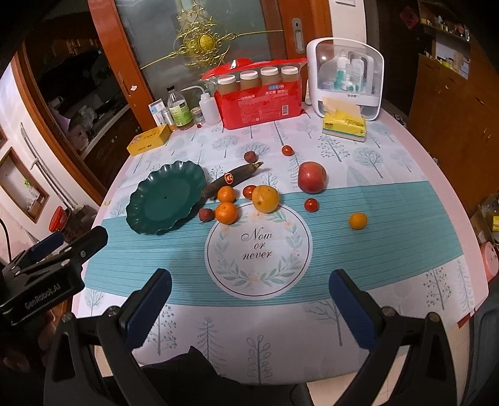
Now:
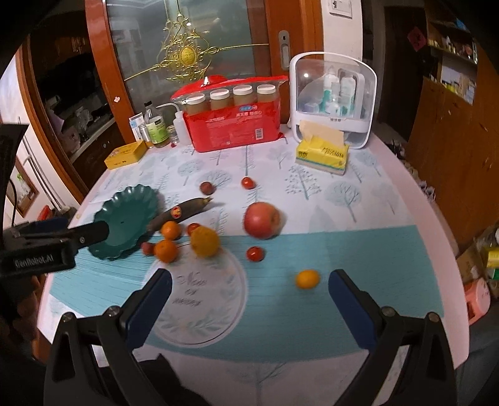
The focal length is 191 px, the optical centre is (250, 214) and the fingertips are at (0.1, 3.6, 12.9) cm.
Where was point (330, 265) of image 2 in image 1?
[371, 211]
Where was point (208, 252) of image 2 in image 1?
[270, 208]
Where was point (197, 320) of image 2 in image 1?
[270, 270]
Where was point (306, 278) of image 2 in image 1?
[358, 219]
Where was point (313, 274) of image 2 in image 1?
[363, 216]
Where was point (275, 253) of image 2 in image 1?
[326, 203]
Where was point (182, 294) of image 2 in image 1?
[251, 250]
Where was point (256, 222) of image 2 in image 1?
[310, 177]
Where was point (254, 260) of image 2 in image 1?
[311, 210]
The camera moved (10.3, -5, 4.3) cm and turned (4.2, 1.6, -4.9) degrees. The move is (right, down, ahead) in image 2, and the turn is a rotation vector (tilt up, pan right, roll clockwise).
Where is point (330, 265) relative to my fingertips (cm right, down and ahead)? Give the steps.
In image 1: (371, 211)
Lens distortion: too large to triangulate
Depth ≈ 30.6 cm
Right of the camera ≈ 14.0 cm
Down from the camera ≈ 8.8 cm
Offset = (right, down, depth) - fingertips = (14.0, 8.8, 30.6) - (0.1, 3.6, 12.9) = (13.9, 5.2, 17.7) cm
Between the fingers? no
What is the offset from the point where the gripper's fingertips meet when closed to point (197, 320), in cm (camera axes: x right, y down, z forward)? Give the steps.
In image 1: (270, 270)
Lens distortion: too large to triangulate
Depth ≈ 26.7 cm
Right of the camera ≈ -8.6 cm
Down from the camera ≈ 17.0 cm
Offset = (right, down, depth) - fingertips = (-8.6, 17.0, 26.7) - (0.1, 3.6, 12.9) = (-8.7, 13.4, 13.8) cm
Between the fingers? no
